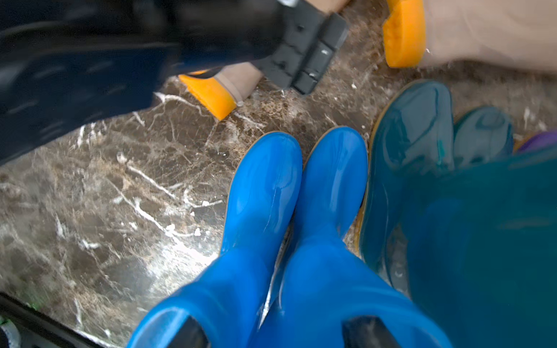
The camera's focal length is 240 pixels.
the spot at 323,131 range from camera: 346 millimeters
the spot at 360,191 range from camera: 304 millimeters
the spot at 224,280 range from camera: 138 millimeters
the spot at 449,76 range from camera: 339 millimeters
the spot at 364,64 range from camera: 344 millimeters
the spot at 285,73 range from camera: 207 millimeters
